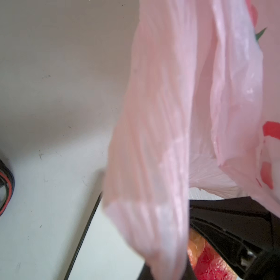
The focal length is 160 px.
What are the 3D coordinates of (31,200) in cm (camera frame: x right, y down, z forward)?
(-11.5, 6.2, 19.5)

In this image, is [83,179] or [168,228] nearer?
[168,228]

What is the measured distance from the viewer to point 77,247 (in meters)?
0.189

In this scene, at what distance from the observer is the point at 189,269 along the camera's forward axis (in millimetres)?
58

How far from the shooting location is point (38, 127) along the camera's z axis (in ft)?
0.658

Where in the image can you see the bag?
(158,193)

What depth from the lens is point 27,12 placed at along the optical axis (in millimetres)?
207

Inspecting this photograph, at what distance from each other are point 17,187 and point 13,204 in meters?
0.017

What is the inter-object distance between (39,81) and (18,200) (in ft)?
0.407

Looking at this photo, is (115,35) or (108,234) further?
(115,35)

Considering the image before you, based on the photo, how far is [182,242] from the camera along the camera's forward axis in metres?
0.071

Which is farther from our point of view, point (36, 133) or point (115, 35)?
point (115, 35)

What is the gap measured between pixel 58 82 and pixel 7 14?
82mm

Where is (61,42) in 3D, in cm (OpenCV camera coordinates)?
(-9.2, -11.1, 21.1)

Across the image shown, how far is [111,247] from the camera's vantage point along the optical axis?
198 mm

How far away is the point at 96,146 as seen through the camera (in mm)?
211

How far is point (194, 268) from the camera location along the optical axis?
20.5 centimetres

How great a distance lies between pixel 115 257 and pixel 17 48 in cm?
25.1
